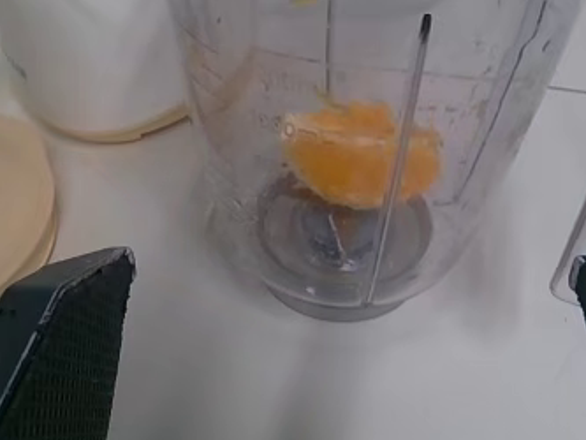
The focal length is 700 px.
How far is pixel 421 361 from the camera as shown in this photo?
27.1 cm

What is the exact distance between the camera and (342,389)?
262 mm

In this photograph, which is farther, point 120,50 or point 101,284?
point 120,50

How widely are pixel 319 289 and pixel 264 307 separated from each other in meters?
0.024

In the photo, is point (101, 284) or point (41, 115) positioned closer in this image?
point (101, 284)

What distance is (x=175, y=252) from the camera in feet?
0.999

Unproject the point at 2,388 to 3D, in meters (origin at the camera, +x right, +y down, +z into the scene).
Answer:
(-0.026, 0.015, 0.060)

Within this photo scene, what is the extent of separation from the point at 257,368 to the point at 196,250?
65 mm

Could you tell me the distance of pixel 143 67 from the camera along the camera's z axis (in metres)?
0.335

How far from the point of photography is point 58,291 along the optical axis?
74 mm

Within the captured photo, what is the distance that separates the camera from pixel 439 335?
279mm

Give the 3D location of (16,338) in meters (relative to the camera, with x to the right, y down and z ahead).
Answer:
(-0.027, 0.012, 0.066)

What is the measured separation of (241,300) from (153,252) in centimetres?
4.7

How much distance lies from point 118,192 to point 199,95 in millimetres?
122

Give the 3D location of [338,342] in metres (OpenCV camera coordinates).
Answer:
(0.018, 0.049, 0.276)

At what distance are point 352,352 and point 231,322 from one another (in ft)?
0.165

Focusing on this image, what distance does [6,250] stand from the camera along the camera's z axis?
0.930 ft

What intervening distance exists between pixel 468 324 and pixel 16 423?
9.56 inches

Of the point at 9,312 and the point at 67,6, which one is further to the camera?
the point at 67,6

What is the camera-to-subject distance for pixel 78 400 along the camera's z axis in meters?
0.074

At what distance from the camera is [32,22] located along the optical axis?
0.310 meters
